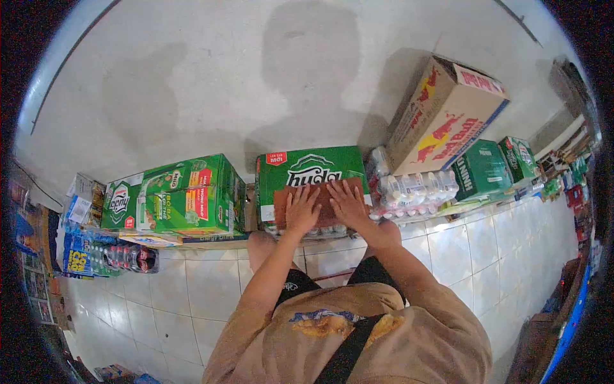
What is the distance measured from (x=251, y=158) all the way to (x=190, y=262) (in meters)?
0.876

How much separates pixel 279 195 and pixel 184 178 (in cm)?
34.1

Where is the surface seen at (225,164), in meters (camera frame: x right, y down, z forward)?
(-0.293, -0.105, 0.627)

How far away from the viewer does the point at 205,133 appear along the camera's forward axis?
20.63 inches

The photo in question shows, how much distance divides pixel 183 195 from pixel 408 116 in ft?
2.345

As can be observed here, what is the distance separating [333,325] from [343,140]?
0.548 m

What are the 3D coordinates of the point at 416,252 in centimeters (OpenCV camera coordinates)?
(68.1, 36.5, 108.7)

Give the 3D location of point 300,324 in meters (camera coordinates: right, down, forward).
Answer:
(-0.016, 0.213, 0.271)

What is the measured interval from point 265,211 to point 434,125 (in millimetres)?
526

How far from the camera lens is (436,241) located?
1.061 m

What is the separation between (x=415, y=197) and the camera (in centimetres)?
60.6

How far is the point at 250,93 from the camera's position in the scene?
1.365 feet

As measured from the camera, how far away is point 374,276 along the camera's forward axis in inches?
19.40

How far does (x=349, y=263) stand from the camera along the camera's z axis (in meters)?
1.091

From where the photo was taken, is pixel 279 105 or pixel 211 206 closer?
pixel 279 105

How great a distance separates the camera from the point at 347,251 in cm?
109.7

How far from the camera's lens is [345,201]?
58.5cm

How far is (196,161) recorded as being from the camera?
0.588 meters

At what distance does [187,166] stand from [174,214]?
17.5 cm
